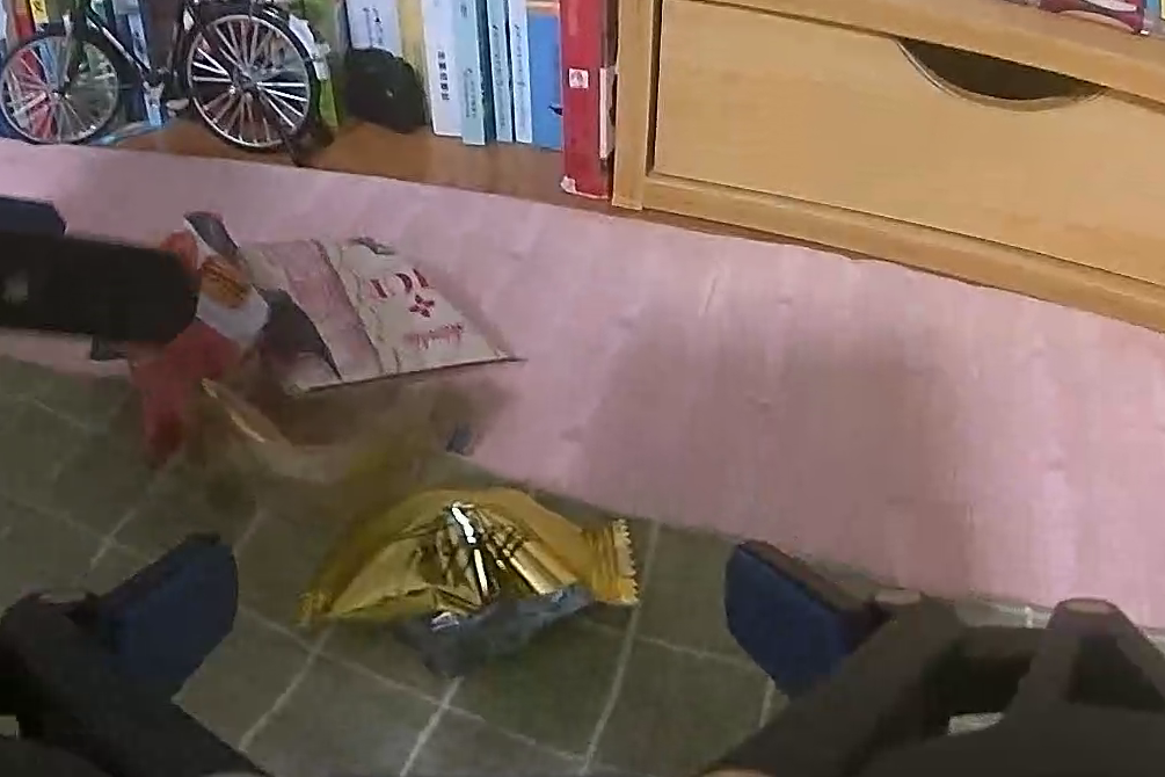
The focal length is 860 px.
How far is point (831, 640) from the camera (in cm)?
9.5
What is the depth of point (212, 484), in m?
0.20
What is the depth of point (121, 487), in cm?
19.9
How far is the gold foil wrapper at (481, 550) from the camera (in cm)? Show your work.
Actual size ≈ 6.4 cm
Opposite edges: (324, 561), (631, 540)
Size in pixels = sqrt((631 - 324)^2 + (561 - 540)^2) = 308 px
Distance from the camera = focal length * actual size / size in pixels = 860 * 6.4 / 308 = 17.9 cm
